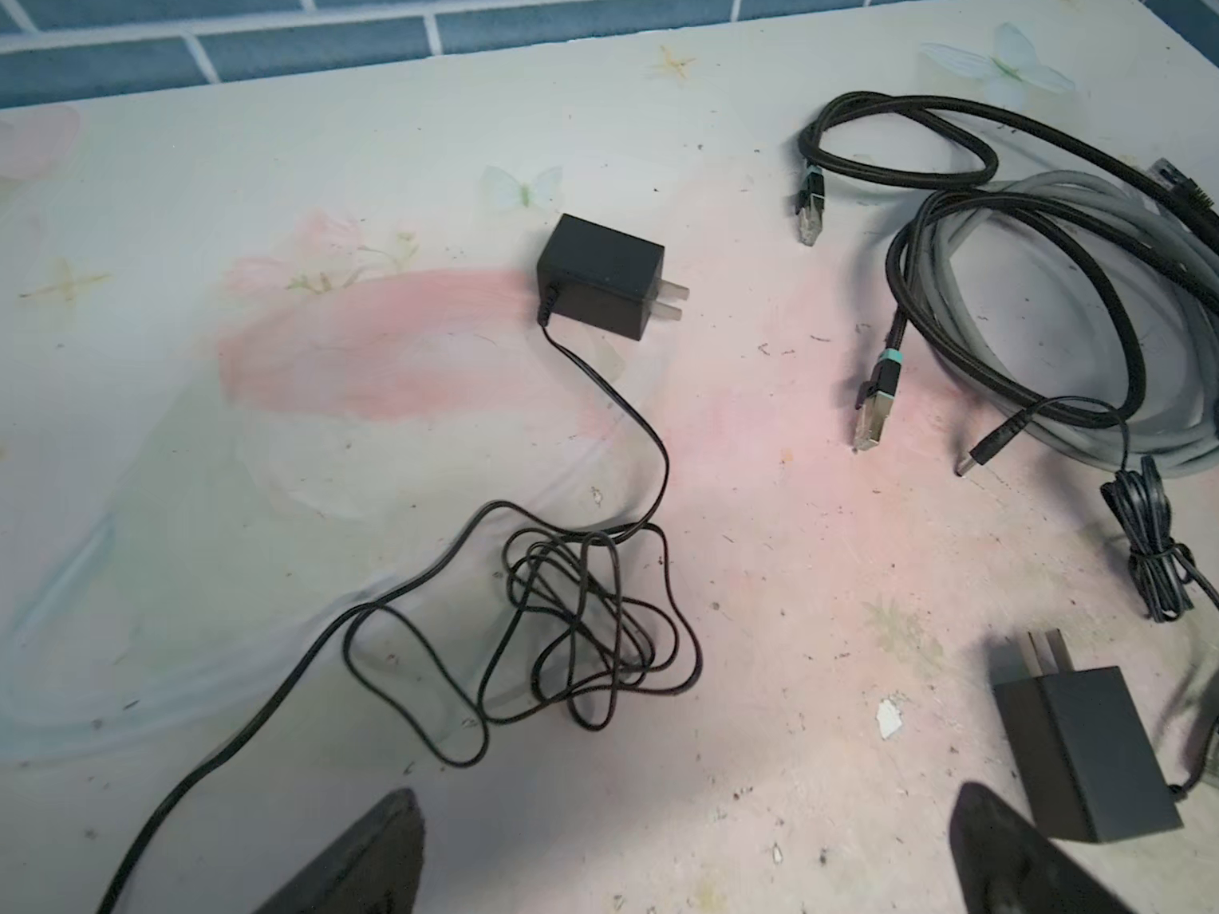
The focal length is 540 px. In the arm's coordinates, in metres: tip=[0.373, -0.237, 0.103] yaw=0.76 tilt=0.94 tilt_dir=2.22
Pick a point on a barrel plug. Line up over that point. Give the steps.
Barrel plug: at (987, 456)
Where the gripper would land: (634, 801)
Gap right in the picture ≈ 0.154 m
Gap up in the picture ≈ 0.127 m
Picture right, in the arm's axes = (cos(yaw), sin(yaw)) = (cos(0.76), sin(0.76)) = (0.725, 0.689)
Picture up, in the arm's axes = (-sin(yaw), cos(yaw)) = (-0.689, 0.725)
Move = gap right × picture right + gap up × picture up = 0.154 × (0.725, 0.689) + 0.127 × (-0.689, 0.725) = (0.024, 0.198) m
New position = tip + move = (0.373, -0.237) + (0.024, 0.198) = (0.397, -0.039) m
Distance to move = √(0.024² + 0.198²) = 0.199 m
Lined up before moving (within 0.02 m)? 0.199 ≥ 0.02, so no
